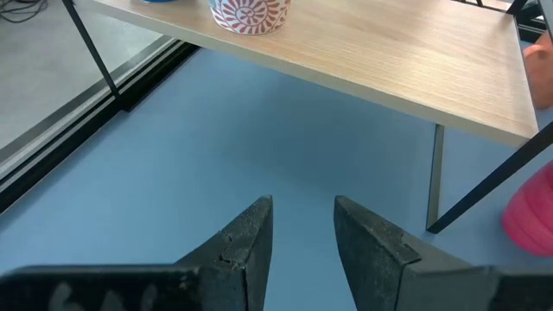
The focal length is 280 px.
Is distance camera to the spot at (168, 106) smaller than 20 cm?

nope

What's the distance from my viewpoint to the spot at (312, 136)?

Roughly 36.5 cm from the viewpoint.

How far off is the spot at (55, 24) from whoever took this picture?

It's roughly 195.2 cm from the lens.

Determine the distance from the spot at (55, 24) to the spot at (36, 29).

Estimated: 11.8 cm.

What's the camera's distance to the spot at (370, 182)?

That's 32.8 cm.

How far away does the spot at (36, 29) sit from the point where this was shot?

The depth is 190.1 cm.

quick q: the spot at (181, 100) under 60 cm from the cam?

yep

